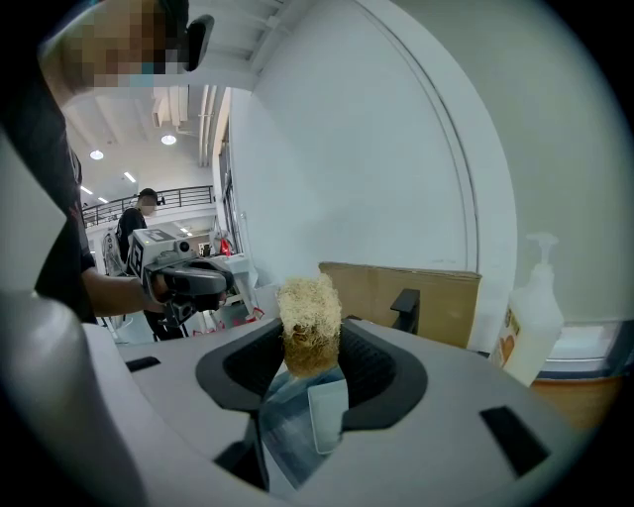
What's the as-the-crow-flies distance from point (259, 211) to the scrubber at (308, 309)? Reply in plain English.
About 138.4 cm, straight-line.
